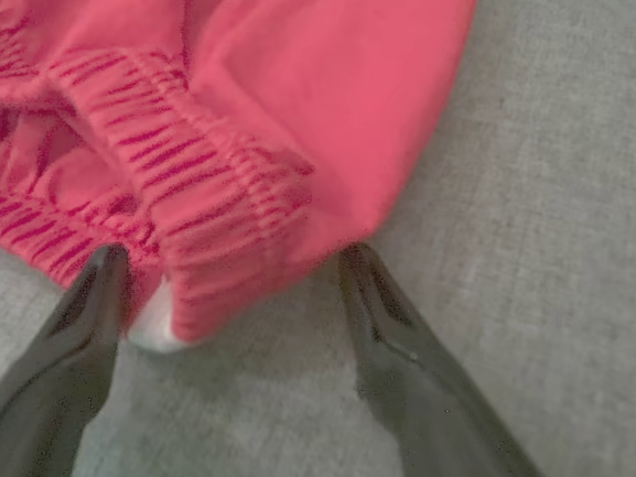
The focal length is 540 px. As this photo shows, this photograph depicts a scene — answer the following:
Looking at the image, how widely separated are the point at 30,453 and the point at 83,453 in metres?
0.028

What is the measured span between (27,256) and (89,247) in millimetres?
13

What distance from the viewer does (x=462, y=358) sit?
99 mm

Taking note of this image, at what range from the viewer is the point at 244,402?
9.3 centimetres

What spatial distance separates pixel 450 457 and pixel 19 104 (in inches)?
4.37

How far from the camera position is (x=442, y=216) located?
0.385ft

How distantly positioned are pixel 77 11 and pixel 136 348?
0.301 ft

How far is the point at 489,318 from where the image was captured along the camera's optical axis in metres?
0.103

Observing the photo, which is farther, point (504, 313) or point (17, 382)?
point (504, 313)

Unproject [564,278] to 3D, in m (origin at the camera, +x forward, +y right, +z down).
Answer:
(0.109, 0.045, 0.007)

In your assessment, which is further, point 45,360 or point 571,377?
point 571,377

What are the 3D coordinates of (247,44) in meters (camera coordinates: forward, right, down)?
(0.133, -0.018, -0.049)

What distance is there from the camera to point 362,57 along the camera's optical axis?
0.442 ft

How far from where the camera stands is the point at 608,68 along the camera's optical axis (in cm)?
14.7

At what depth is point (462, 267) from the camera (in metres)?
0.110

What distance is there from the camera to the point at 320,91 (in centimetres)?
12.8

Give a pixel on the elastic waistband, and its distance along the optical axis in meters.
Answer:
(197, 205), 0.091 meters
